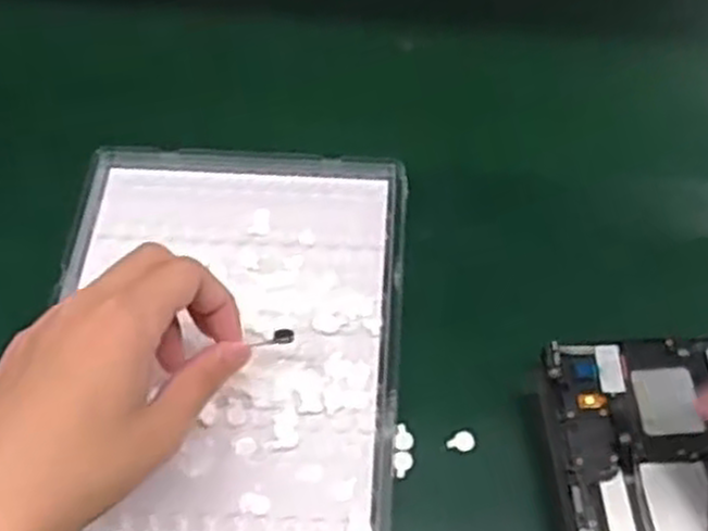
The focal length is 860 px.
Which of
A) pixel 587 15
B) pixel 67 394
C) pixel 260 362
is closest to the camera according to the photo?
pixel 67 394

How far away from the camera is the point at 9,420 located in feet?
0.998

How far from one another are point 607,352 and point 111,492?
22.2 centimetres

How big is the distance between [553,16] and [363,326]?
1.181ft

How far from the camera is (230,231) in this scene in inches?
17.62

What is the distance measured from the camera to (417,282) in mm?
442

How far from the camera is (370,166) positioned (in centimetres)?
46.9

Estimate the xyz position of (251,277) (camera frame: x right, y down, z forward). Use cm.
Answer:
(-5.1, 0.6, 43.3)

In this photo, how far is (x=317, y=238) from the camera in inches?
17.61

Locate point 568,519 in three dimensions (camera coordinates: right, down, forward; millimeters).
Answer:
(88, 105, 351)

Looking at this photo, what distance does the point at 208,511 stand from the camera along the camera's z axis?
1.202ft

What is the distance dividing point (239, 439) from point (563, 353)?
0.151 m

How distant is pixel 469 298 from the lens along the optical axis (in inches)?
17.46

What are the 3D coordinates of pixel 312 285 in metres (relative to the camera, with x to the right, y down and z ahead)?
(-0.021, 0.010, 0.431)

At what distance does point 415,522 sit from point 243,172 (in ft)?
0.684

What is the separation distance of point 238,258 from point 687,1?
38.0 cm

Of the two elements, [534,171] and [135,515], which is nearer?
[135,515]

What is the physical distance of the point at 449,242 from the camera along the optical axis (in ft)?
1.518

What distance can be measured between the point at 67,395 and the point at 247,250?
0.501 feet

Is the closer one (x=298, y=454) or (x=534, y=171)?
(x=298, y=454)

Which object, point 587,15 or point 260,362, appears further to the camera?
point 587,15

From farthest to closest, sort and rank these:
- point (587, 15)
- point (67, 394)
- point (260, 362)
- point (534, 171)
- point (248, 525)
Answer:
1. point (587, 15)
2. point (534, 171)
3. point (260, 362)
4. point (248, 525)
5. point (67, 394)

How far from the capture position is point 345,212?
45.6cm
